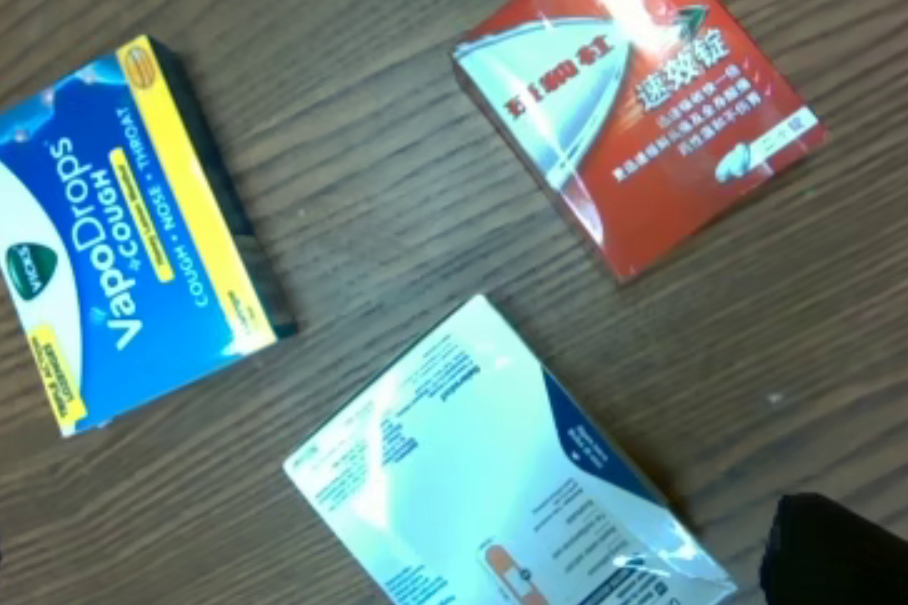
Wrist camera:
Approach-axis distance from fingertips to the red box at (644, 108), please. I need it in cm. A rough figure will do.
Roughly 16 cm
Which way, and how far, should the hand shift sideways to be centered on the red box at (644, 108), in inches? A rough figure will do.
Right: 3 in
